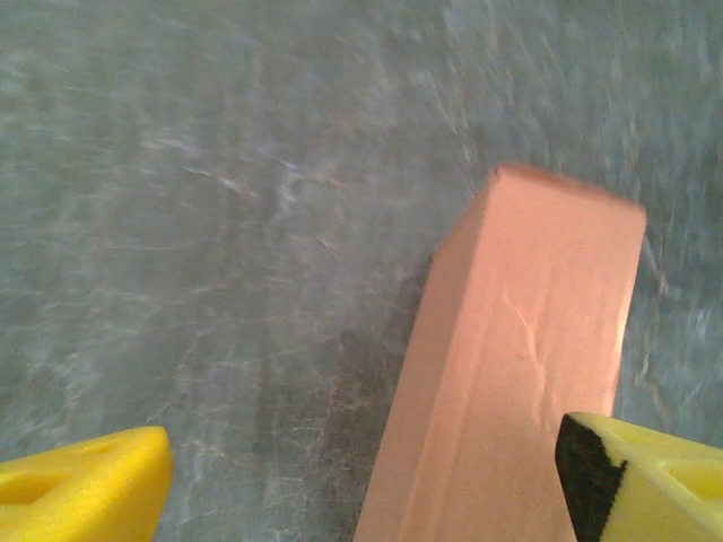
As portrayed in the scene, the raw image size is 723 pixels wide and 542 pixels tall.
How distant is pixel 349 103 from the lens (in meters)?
0.229

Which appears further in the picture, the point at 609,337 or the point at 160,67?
the point at 160,67

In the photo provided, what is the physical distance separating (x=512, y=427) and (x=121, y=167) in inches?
8.33

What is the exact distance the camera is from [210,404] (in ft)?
0.659

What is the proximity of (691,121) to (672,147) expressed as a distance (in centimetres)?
1.9

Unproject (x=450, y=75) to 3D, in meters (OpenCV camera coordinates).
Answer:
(0.050, -0.104, 0.234)

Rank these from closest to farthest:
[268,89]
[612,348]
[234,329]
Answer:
[612,348], [234,329], [268,89]

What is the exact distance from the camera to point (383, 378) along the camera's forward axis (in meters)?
0.205

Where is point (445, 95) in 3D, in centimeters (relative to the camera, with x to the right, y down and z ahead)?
(4.7, -9.2, 23.2)

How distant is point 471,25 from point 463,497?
234mm

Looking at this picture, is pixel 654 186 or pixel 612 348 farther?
pixel 654 186

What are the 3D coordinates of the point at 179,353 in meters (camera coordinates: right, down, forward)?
(-0.082, 0.038, 0.204)

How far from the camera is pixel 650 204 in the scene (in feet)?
0.732

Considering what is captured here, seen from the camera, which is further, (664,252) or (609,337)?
(664,252)

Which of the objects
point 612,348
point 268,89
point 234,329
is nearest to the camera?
point 612,348

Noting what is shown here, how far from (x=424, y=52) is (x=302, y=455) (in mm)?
212

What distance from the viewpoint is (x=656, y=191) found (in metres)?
0.225

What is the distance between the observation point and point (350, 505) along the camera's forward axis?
195 millimetres

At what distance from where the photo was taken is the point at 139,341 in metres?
0.205

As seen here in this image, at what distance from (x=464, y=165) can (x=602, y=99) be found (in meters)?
0.085

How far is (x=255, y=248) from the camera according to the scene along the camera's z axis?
0.703ft

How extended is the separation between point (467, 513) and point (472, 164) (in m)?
0.168

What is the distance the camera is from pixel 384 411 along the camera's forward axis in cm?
20.2
